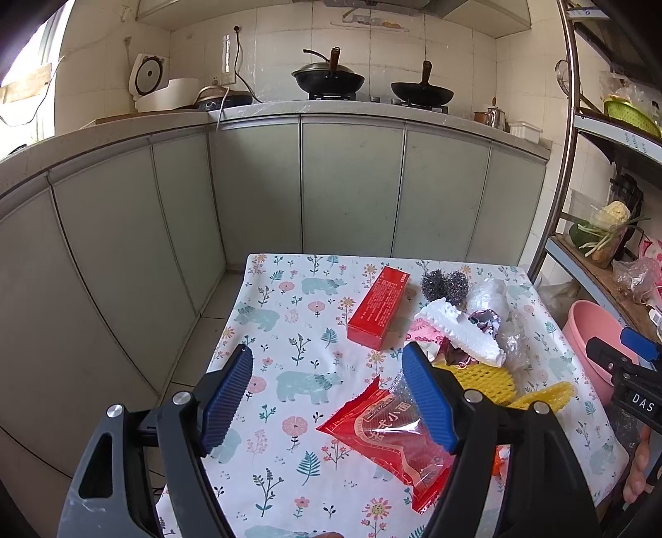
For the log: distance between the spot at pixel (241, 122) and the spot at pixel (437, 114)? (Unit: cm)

75.0

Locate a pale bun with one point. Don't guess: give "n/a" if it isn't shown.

n/a

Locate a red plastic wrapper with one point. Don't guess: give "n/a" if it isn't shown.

(393, 431)

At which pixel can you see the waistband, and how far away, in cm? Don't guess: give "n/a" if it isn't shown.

n/a

